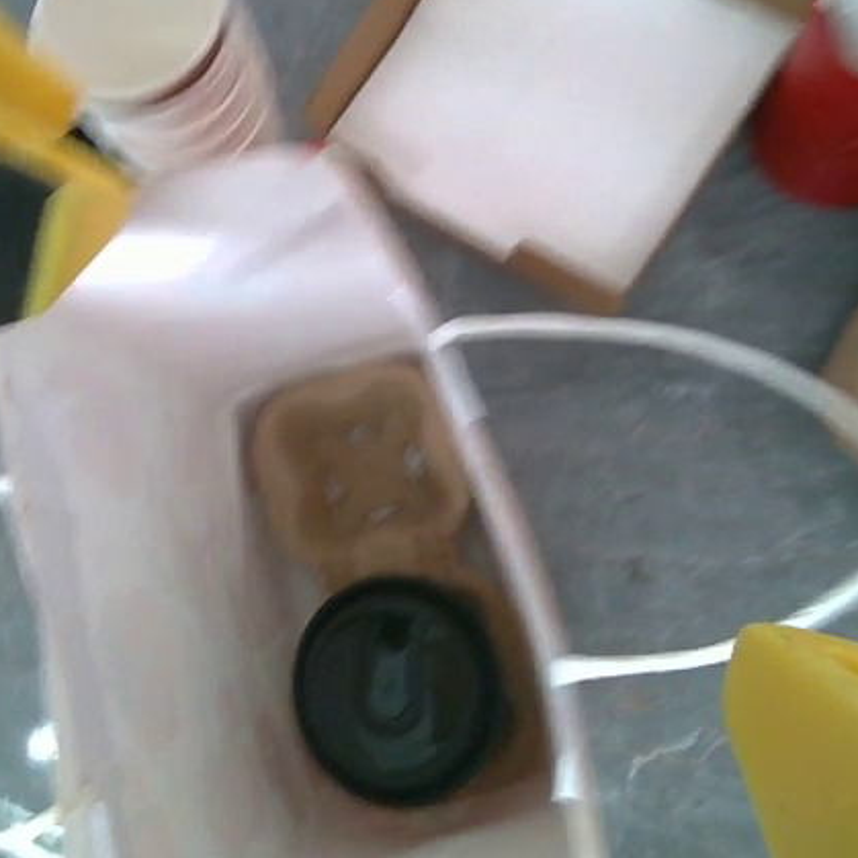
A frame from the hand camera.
1. Could you estimate how far the red cup near (840,136) is from the fingertips of the gripper, in centimeters? Tell me briefly.
The gap is 39.7 cm.
2. Determine the axial distance between the fingertips and the brown pulp cup carrier near (363,484). [centimeters] Tell me briefly.
I'd say 29.9 cm.
3. Give me the side offset to the brown pulp cup carrier near (363,484), measured from the fingertips. [centimeters] Tell me briefly.
Probably 0.9 cm right.
